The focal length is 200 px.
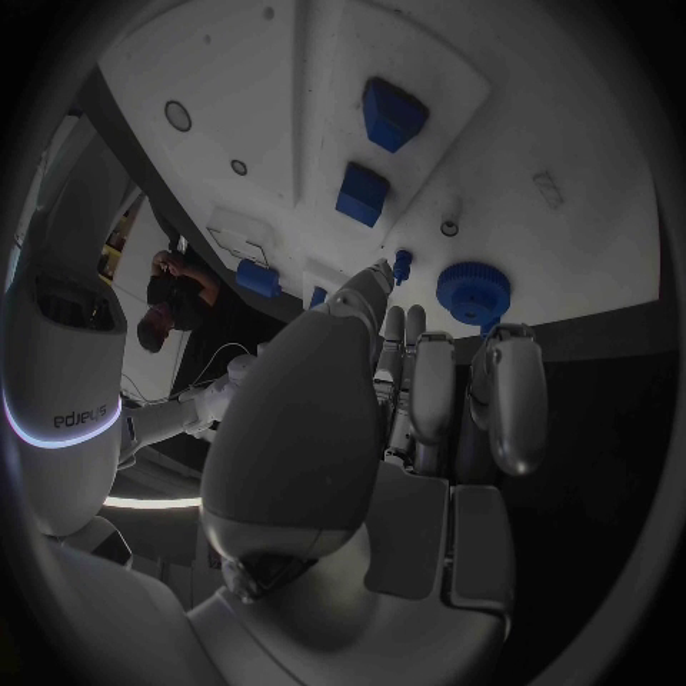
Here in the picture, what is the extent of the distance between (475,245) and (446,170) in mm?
44

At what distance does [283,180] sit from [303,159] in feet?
0.054

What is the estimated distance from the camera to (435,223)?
9.5 cm

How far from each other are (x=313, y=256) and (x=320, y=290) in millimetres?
37

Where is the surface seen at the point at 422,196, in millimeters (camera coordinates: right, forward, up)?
(39, 83, 60)

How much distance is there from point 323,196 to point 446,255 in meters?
0.082

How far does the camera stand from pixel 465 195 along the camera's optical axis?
7.1 centimetres

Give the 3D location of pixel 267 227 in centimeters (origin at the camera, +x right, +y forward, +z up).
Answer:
(-7.0, 15.5, 8.4)

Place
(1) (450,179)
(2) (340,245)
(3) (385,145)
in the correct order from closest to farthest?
(3) (385,145) → (1) (450,179) → (2) (340,245)

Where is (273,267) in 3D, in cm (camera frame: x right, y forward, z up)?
(-9.7, 24.4, 8.2)

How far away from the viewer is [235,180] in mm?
101

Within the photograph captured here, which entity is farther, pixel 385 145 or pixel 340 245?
pixel 340 245

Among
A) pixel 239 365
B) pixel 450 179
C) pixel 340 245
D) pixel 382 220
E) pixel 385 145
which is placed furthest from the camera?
pixel 239 365

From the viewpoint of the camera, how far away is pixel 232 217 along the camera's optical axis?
5.82 inches

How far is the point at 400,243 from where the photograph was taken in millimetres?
122

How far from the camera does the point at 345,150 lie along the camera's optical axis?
69 millimetres

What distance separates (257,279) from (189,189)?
126 millimetres

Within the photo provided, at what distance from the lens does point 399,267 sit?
12.5 cm

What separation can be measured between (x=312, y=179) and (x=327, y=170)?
22 mm

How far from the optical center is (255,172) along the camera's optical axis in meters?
0.092

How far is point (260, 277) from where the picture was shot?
23.7 cm

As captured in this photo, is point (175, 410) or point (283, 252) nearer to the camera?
point (283, 252)
